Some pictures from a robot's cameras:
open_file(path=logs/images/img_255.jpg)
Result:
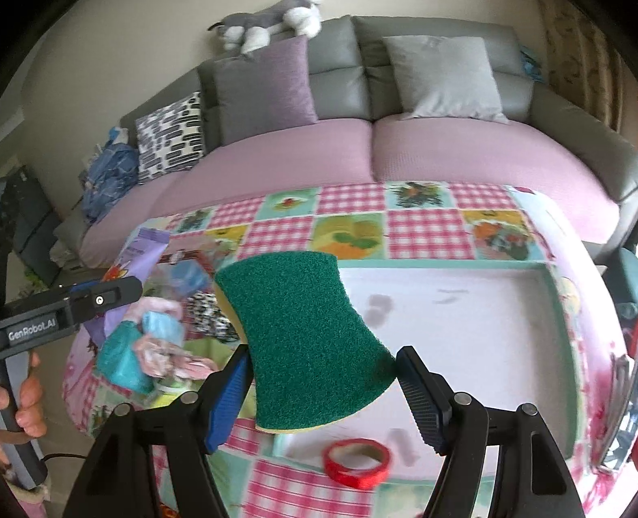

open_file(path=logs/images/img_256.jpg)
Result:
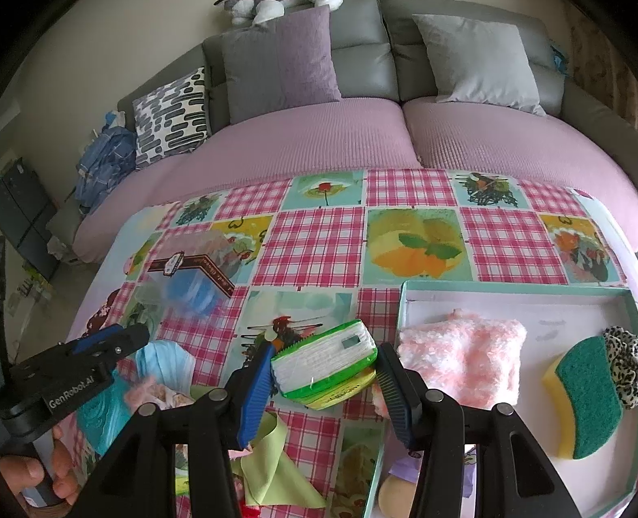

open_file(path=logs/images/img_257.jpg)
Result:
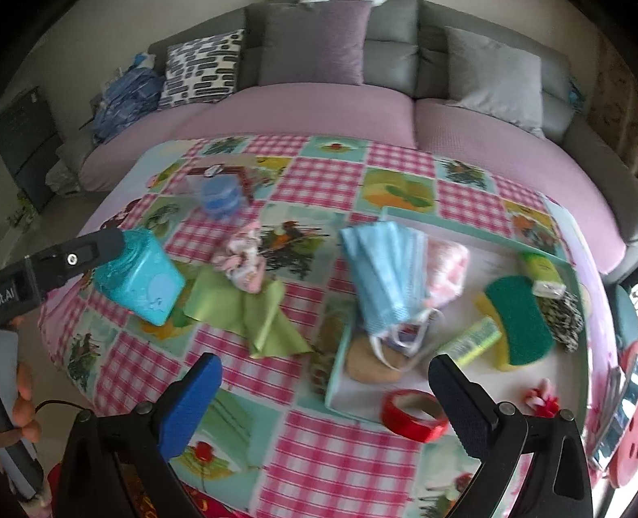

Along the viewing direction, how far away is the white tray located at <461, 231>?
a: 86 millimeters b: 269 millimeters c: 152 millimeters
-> b: 269 millimeters
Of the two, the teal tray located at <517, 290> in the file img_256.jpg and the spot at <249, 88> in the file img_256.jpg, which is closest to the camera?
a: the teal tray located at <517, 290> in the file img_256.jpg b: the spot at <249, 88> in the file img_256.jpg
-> a: the teal tray located at <517, 290> in the file img_256.jpg
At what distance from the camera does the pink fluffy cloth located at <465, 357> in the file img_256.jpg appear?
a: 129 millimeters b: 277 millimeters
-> a: 129 millimeters
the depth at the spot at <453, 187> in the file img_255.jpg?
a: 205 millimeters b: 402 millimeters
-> b: 402 millimeters
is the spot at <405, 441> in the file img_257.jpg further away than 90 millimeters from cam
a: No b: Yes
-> b: Yes
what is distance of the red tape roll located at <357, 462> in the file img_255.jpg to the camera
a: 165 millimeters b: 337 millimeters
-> a: 165 millimeters
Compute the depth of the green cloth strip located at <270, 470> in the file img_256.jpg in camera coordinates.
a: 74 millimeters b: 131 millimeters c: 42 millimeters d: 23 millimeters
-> b: 131 millimeters
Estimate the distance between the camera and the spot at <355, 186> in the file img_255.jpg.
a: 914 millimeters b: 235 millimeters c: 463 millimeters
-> c: 463 millimeters
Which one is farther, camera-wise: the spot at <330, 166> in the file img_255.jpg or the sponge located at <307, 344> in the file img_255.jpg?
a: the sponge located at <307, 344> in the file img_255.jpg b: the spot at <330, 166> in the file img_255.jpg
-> b: the spot at <330, 166> in the file img_255.jpg
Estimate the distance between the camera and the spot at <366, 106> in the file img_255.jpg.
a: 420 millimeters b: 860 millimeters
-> b: 860 millimeters
